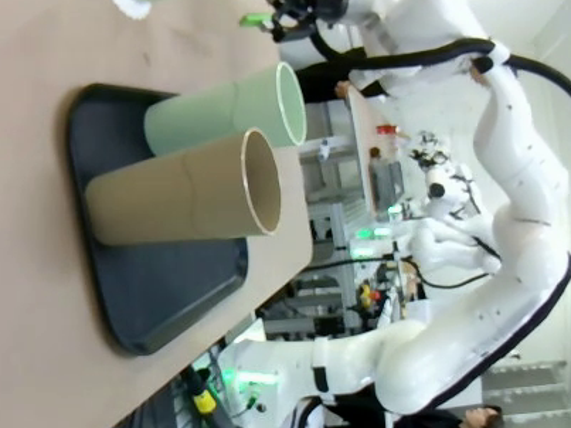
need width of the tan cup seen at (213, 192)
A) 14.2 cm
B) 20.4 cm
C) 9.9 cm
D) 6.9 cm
D)
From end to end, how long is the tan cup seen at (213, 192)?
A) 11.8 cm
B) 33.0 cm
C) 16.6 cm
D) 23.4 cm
C)
